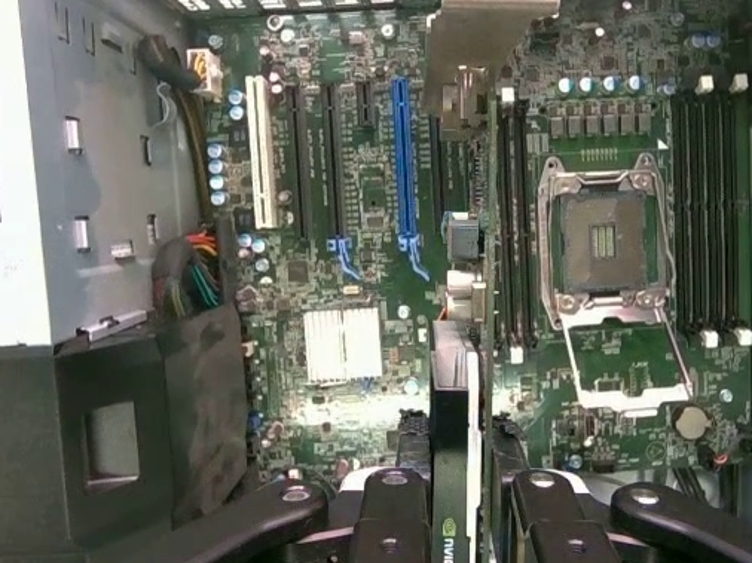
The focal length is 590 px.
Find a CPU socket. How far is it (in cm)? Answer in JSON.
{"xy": [610, 247], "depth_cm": 34.9}
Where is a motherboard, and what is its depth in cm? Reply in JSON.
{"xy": [299, 262], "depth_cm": 34.7}
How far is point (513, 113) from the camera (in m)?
0.340
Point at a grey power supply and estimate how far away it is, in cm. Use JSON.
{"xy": [45, 143], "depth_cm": 20.8}
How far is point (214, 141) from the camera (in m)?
0.340
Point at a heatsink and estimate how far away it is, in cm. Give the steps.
Location: (342, 343)
Opposite edges: (305, 346), (379, 341)
Span in the image = sqrt((379 - 305)^2 + (346 - 341)^2) = 74 px
Actual span: about 4.4 cm
Depth = focal length * actual span / span in the image = 590 * 4.4 / 74 = 35.1 cm
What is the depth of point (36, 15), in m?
0.206
